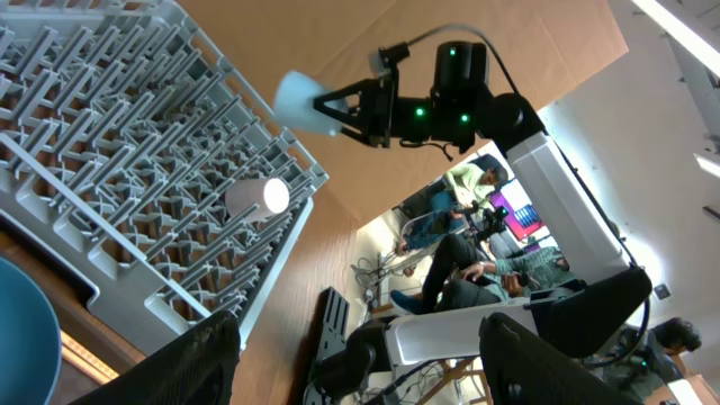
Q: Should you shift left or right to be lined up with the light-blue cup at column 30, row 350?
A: Left
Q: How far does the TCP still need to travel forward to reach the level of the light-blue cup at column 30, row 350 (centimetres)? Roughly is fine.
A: 15 cm
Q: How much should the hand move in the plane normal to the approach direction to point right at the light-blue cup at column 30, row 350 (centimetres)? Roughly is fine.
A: 28 cm to the left / 17 cm down
